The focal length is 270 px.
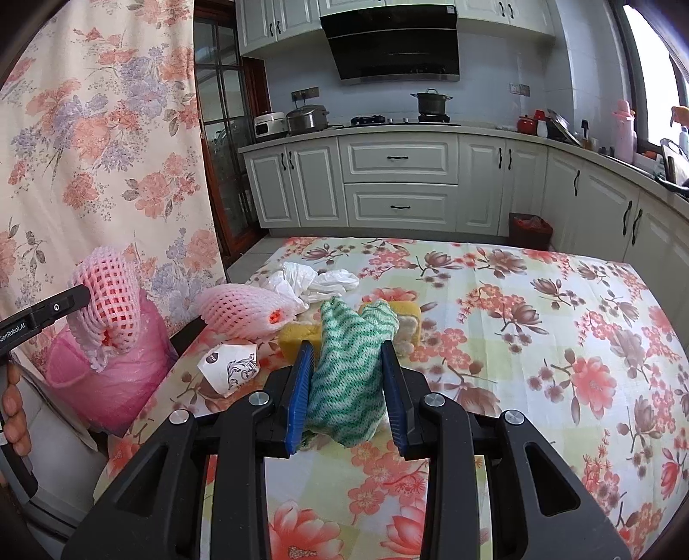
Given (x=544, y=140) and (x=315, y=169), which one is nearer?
(x=544, y=140)

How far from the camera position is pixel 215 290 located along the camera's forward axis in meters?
0.282

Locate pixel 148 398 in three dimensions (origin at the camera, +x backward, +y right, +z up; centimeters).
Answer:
(-27.0, -27.6, -15.9)

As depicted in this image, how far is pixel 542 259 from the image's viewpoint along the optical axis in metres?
0.389

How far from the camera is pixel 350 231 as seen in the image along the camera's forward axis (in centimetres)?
183.9

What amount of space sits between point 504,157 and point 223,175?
2014mm

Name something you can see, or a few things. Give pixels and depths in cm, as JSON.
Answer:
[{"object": "table", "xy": [537, 345], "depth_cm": 25.0}, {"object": "limp green cloth", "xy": [349, 370], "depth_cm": 10.5}]

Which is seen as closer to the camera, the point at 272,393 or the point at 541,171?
the point at 272,393

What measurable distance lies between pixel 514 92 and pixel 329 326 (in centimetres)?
225.0

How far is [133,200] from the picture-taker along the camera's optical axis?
435 mm

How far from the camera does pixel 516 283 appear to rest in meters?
0.347

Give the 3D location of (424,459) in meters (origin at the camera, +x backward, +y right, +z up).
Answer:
(-0.179, 0.065, -0.145)

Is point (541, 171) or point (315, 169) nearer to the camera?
point (541, 171)

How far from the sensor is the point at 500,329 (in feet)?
0.925

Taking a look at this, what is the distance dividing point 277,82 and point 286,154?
915 millimetres

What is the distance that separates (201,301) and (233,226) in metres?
1.945

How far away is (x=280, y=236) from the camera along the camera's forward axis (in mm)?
2082

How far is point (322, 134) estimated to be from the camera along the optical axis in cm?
148.2
